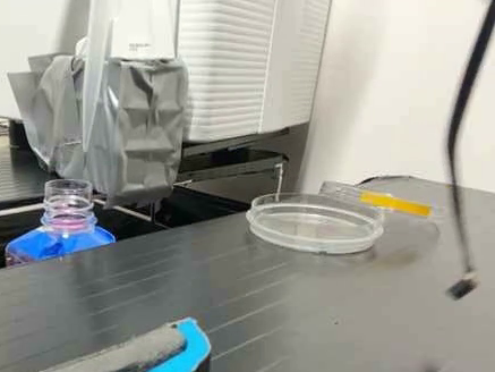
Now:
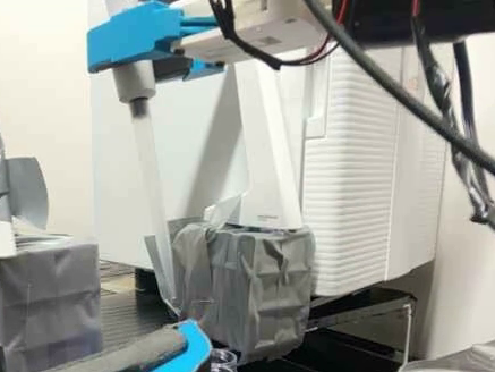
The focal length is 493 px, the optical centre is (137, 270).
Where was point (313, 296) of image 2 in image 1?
[185, 142]
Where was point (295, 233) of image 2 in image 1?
[166, 64]
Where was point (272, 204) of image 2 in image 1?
[144, 30]
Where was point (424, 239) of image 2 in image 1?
[301, 97]
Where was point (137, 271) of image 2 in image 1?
[11, 126]
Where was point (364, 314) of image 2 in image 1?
[238, 171]
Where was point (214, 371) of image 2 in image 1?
[70, 203]
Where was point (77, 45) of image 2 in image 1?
out of view
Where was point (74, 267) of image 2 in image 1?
out of view
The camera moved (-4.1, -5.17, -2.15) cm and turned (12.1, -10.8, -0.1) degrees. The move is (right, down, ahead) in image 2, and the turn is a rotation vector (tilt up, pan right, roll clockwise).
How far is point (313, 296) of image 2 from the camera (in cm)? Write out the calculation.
Match in image 1: (185, 142)
Lens distortion: small
With the camera's turn undone = (185, 142) rotated by (-12.1, 10.8, 0.1) degrees = (279, 247)
Parallax in y = 247 - 296 = -49 px
Pixels from centre = 247 - 270 = -23 px
Depth = (focal length * move down - pixels from centre * move ahead) / parallax = (493 * (-5.17) - (-23) * (-2.15)) / (-49) = (-2548.81 - 49.45) / (-49) = -2598.26 / (-49) = 53.0 cm
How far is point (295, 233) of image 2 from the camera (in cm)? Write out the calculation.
Match in image 1: (166, 64)
Lens distortion: small
With the camera's turn undone = (166, 64) rotated by (-12.1, 10.8, 0.1) degrees = (257, 174)
Parallax in y = 174 - 233 = -59 px
Pixels from centre = 174 - 270 = -96 px
Depth = (focal length * move down - pixels from centre * move ahead) / parallax = (493 * (-5.17) - (-96) * (-2.15)) / (-59) = (-2548.81 - 206.4) / (-59) = -2755.21 / (-59) = 46.7 cm
